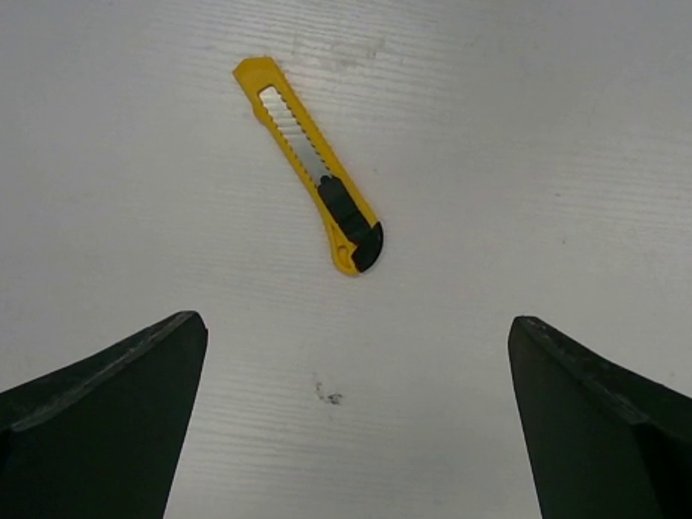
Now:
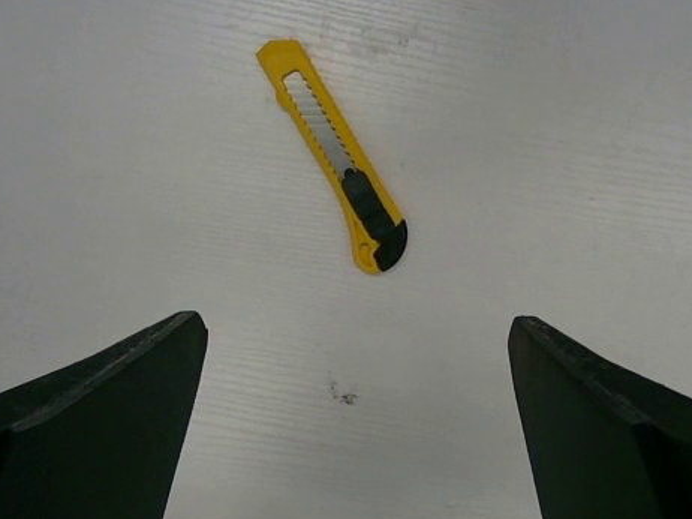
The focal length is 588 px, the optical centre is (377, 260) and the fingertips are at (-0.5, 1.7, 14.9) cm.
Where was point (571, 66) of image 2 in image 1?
[530, 71]
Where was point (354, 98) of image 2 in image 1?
[326, 109]
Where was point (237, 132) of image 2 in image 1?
[217, 146]
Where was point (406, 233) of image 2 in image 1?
[382, 235]
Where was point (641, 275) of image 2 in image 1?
[610, 266]
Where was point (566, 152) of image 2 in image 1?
[531, 151]
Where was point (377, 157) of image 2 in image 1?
[351, 164]
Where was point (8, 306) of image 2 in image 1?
[0, 322]
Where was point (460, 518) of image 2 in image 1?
[450, 514]
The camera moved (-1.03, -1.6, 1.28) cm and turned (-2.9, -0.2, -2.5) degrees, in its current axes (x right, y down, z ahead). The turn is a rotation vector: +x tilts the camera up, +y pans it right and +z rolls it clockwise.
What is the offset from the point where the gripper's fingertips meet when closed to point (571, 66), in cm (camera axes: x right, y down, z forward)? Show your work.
Same point in image 1: (530, 71)
Lens distortion: small
Without the rotation = (530, 71) rotated by (2.9, 0.2, 2.5) degrees = (544, 44)
Shift in x = 544 - 571 = -27 px
Pixels from centre = 544 - 377 = 167 px
Depth = (focal length · move right - pixels from centre · move ahead) / shift = (588 · (-1.03) - 167 · 1.28) / (-27) = (-605.64 - 213.76) / (-27) = -819.4 / (-27) = 30.3 cm
Right of the camera = (x - centre x) · depth / focal length = (571 - 377) · 30.3 / 588 = 10.0 cm
Down from the camera = (y - centre y) · depth / focal length = (66 - 260) · 30.3 / 588 = -10.0 cm
Offset = (right, down, depth) - fingertips = (10.0, -10.0, 30.3) - (-0.5, 1.7, 14.9) = (10.5, -11.7, 15.4) cm
Would the fingertips close on that exact spot? no
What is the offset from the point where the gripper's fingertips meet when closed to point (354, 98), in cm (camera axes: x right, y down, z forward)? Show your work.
Same point in image 1: (326, 109)
Lens distortion: small
Without the rotation = (326, 109) rotated by (2.9, 0.2, 2.5) degrees = (335, 75)
Shift in y = 75 - 98 = -23 px
Pixels from centre = 75 - 260 = -185 px
Depth = (focal length · move down - pixels from centre · move ahead) / shift = (588 · (-1.6) - (-185) · 1.28) / (-23) = (-940.8 - (-236.8)) / (-23) = -704 / (-23) = 30.6 cm
Right of the camera = (x - centre x) · depth / focal length = (354 - 377) · 30.6 / 588 = -1.2 cm
Down from the camera = (y - centre y) · depth / focal length = (98 - 260) · 30.6 / 588 = -8.4 cm
Offset = (right, down, depth) - fingertips = (-1.2, -8.4, 30.6) - (-0.5, 1.7, 14.9) = (-0.7, -10.1, 15.7) cm
Would the fingertips close on that exact spot? no
